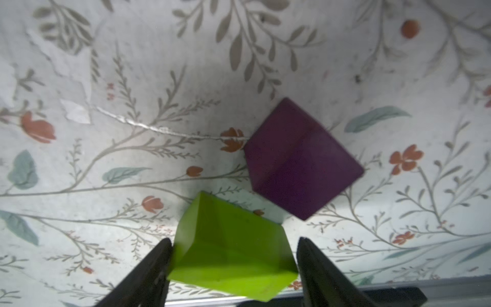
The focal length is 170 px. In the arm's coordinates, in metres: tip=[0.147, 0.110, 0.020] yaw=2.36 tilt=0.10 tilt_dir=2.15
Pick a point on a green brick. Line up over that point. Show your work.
Green brick: at (232, 255)
Where the gripper would land: (239, 248)
Error right in the picture ≈ -0.004 m
Error up in the picture ≈ 0.016 m (measured in the arm's xy plane; from this camera angle, the point appears below the landing spot)
Picture right, in the arm's axes = (cos(yaw), sin(yaw)) = (cos(2.36), sin(2.36)) = (-0.710, 0.704)
Picture up, in the arm's axes = (-sin(yaw), cos(yaw)) = (-0.704, -0.710)
Move = error right · picture right + error up · picture up = -0.004 · (-0.710, 0.704) + 0.016 · (-0.704, -0.710) = (-0.008, -0.014) m
Target = tip + move = (0.147, 0.110) + (-0.008, -0.014) = (0.139, 0.096) m
Distance to move = √((-0.008)² + (-0.014)²) = 0.016 m
Lined up already (within 0.02 m)? 0.016 < 0.02, so yes
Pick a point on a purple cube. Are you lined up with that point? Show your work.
Purple cube: at (302, 167)
Where the gripper would land: (239, 248)
Error right in the picture ≈ 0.019 m
Error up in the picture ≈ 0.059 m
Picture right, in the arm's axes = (cos(yaw), sin(yaw)) = (cos(2.36), sin(2.36)) = (-0.710, 0.704)
Picture up, in the arm's axes = (-sin(yaw), cos(yaw)) = (-0.704, -0.710)
Move = error right · picture right + error up · picture up = 0.019 · (-0.710, 0.704) + 0.059 · (-0.704, -0.710) = (-0.055, -0.029) m
Target = tip + move = (0.147, 0.110) + (-0.055, -0.029) = (0.092, 0.081) m
Distance to move = √((-0.055)² + (-0.029)²) = 0.062 m
Lined up (within 0.02 m)? 0.062 ≥ 0.02, so no
